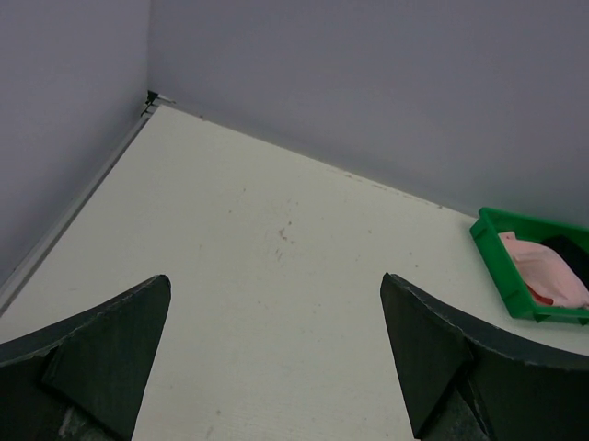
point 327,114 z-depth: 29.4 inches
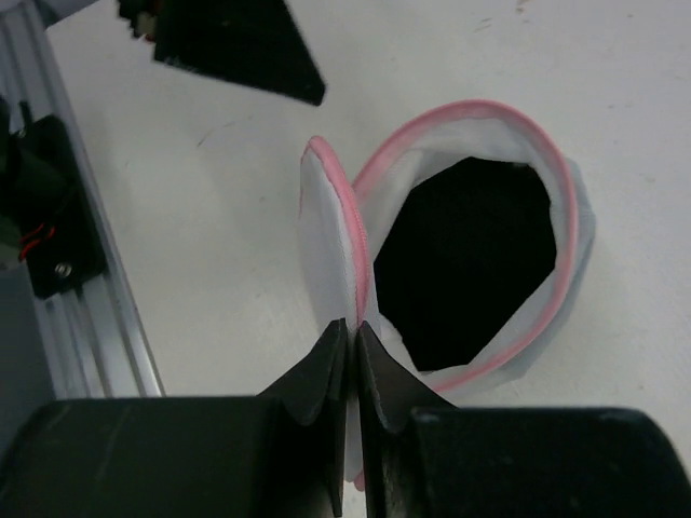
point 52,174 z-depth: 15.5 inches
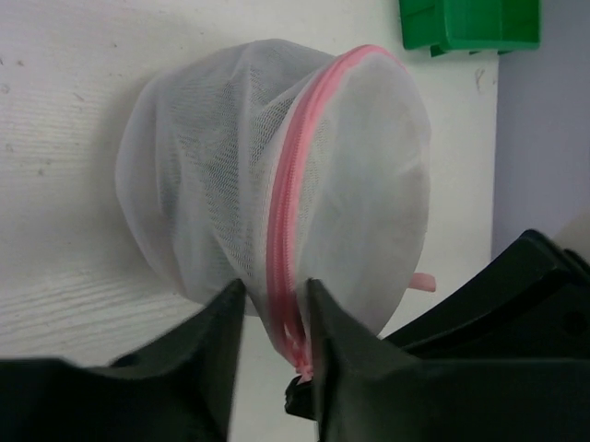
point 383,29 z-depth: 16.3 inches
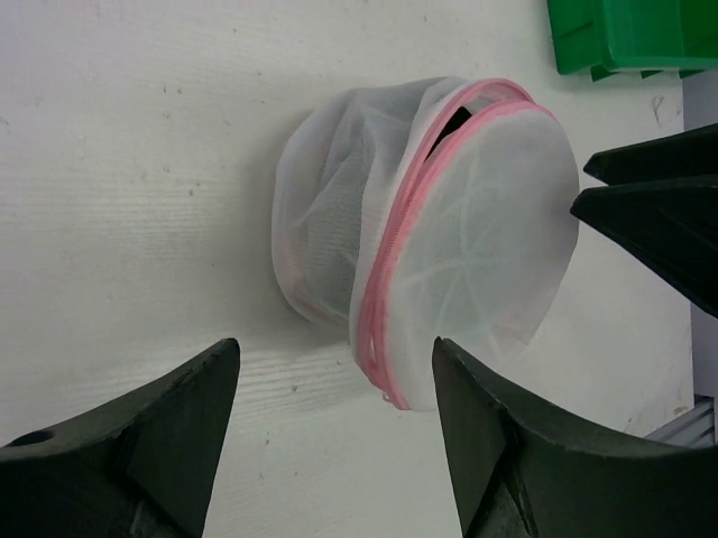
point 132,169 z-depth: 9.3 inches
